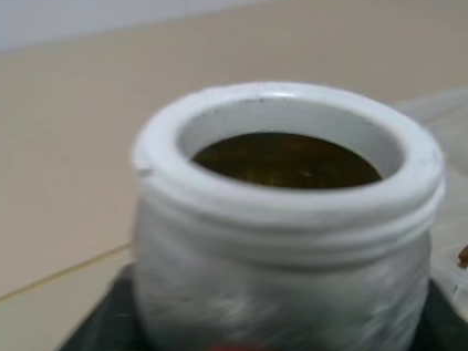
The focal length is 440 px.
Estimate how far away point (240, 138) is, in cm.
7.3
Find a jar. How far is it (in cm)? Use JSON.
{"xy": [302, 279], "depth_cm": 5.4}
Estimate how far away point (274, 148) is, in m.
0.074
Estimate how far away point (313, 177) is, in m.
0.075
